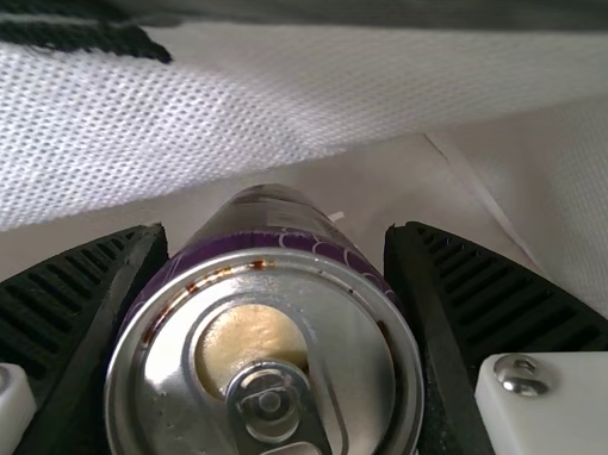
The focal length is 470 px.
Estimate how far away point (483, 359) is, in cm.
7.2
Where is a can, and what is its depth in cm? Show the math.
Pixel: (353, 344)
Edge pixels: (117, 338), (414, 338)
Size in pixels = 414 - 117 = 297 px
True size ≈ 5.0 cm
Depth = focal length * true size / size in pixels = 470 * 5.0 / 297 = 7.9 cm
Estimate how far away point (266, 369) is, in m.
0.08
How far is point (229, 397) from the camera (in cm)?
7.6
